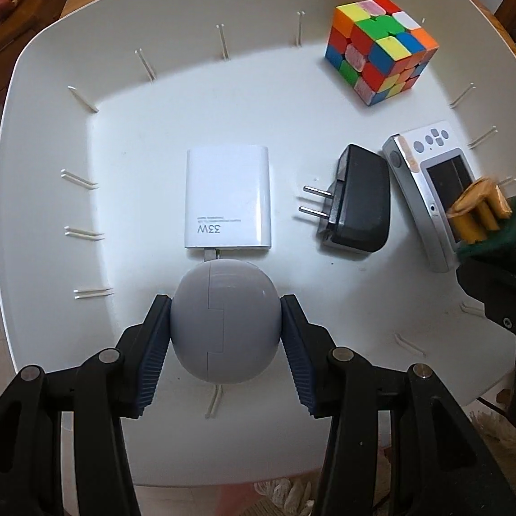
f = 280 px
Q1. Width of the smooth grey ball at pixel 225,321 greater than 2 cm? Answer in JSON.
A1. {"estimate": true}

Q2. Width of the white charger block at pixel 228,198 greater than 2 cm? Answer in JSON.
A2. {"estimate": true}

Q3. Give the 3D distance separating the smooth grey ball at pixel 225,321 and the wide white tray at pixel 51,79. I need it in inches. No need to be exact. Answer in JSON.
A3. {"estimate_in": 7}

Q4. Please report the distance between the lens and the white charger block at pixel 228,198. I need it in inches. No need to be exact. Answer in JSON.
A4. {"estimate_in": 5}

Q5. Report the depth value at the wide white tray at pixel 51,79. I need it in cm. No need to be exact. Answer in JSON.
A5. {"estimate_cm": 14}

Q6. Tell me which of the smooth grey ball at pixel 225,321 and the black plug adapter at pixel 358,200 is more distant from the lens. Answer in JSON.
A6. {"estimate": "black plug adapter"}

